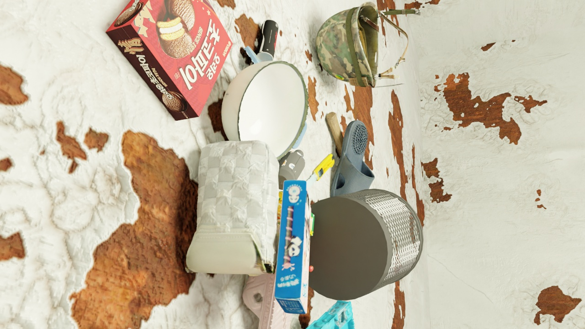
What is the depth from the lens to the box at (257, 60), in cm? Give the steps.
Edge pixels: (248, 46), (297, 147)
True size parallel to the image plane ~ 20.4 cm
Size in the image = sqrt((297 - 248)**2 + (147 - 46)**2) = 112 px
Focal length ~ 420 px
Distance from the camera = focal length * true size / size in the image = 420 * 20.4 / 112 = 76.5 cm
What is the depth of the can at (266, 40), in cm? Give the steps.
Edge pixels: (270, 19), (263, 61)
True size parallel to the image plane ~ 7.7 cm
Size in the image = sqrt((270 - 263)**2 + (61 - 19)**2) = 43 px
Distance from the camera = focal length * true size / size in the image = 420 * 7.7 / 43 = 75.2 cm
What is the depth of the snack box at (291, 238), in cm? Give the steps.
Edge pixels: (297, 180), (290, 313)
True size parallel to the image plane ~ 17.4 cm
Size in the image = sqrt((297 - 290)**2 + (313 - 180)**2) = 133 px
Distance from the camera = focal length * true size / size in the image = 420 * 17.4 / 133 = 54.9 cm
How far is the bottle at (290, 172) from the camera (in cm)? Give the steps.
Edge pixels: (301, 150), (279, 189)
True size parallel to the image plane ~ 8.2 cm
Size in the image = sqrt((301 - 279)**2 + (189 - 150)**2) = 45 px
Distance from the camera = focal length * true size / size in the image = 420 * 8.2 / 45 = 76.5 cm
